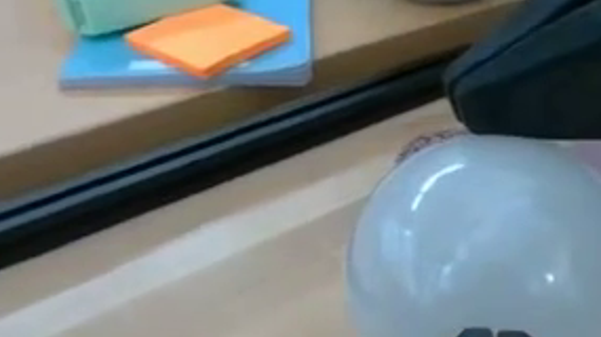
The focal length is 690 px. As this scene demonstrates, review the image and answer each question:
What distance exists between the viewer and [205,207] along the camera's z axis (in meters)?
0.361

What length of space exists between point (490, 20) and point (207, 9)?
0.212 meters

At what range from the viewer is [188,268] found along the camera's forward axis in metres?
0.325

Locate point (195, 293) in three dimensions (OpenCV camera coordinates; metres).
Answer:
(-0.046, 0.056, 0.311)

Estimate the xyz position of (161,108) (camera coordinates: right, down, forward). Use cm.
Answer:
(-8.0, -3.4, 42.8)

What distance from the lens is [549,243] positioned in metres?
0.117

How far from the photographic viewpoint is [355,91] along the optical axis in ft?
1.377

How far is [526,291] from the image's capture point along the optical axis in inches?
4.54

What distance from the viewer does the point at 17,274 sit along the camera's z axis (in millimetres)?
328

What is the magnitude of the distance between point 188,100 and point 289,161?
0.270 feet

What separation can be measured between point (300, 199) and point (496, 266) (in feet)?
0.815

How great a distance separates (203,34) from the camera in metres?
0.470

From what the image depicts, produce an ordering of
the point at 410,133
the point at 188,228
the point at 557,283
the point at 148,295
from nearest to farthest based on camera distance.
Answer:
the point at 557,283 → the point at 148,295 → the point at 188,228 → the point at 410,133

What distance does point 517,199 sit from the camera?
0.119 metres

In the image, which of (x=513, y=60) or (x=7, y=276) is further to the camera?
(x=7, y=276)

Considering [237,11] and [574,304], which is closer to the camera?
[574,304]

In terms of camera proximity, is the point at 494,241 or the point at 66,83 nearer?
the point at 494,241

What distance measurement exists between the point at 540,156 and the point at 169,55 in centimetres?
35.2

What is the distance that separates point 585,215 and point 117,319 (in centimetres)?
23.0

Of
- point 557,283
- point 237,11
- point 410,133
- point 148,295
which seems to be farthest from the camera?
point 237,11

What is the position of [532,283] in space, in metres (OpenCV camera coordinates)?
(0.041, 0.020, 0.115)

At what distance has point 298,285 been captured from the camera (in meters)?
0.311

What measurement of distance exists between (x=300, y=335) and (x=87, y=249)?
117 millimetres
